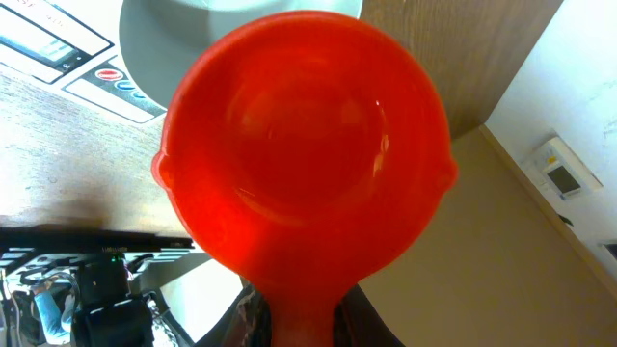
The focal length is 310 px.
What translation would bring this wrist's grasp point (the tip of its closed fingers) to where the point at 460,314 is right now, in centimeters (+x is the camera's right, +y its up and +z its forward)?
(34.0, -28.3, 60.3)

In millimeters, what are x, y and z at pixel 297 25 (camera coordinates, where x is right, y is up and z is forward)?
(-3, 31, 66)

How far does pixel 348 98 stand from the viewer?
8.3 cm

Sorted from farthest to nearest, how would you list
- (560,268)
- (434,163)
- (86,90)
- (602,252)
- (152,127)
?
(560,268) > (602,252) > (152,127) > (86,90) > (434,163)

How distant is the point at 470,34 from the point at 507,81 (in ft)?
0.968

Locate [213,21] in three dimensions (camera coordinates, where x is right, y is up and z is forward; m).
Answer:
(-0.057, 0.090, 0.184)

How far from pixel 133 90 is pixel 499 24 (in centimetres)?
45.4

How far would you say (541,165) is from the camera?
26.93 inches

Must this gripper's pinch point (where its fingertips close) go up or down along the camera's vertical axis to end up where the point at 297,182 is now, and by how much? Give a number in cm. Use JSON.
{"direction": "up", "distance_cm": 3.1}

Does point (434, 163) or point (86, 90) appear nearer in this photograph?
point (434, 163)

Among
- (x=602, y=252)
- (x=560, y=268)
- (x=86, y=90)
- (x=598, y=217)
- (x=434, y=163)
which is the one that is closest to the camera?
(x=434, y=163)

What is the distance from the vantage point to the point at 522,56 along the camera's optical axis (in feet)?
1.801

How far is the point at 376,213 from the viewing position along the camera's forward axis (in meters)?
0.083

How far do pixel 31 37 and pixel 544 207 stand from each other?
0.920 meters

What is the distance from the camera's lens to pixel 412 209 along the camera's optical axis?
0.075m

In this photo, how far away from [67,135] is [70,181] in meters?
0.078

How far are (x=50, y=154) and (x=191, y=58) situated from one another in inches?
7.35

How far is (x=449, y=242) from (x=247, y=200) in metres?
0.759

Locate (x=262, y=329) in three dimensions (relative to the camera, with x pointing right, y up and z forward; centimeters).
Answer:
(-1.0, -3.3, 6.6)

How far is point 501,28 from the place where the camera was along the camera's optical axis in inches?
17.01

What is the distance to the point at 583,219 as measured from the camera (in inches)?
25.20

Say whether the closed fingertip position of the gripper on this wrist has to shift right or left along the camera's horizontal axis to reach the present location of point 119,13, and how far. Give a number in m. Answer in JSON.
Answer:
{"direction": "left", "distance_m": 0.069}

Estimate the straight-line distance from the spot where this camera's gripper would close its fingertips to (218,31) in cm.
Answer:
16.4

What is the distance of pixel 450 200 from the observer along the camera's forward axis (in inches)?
30.37

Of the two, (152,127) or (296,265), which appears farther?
(152,127)

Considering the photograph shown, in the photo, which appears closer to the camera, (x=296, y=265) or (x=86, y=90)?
(x=296, y=265)

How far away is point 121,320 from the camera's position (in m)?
0.413
